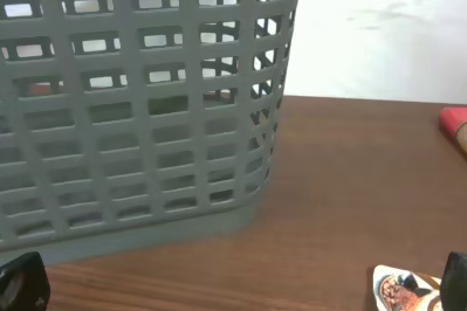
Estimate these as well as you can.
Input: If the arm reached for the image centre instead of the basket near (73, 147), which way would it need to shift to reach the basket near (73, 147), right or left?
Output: left
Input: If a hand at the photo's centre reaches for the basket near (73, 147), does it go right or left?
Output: left
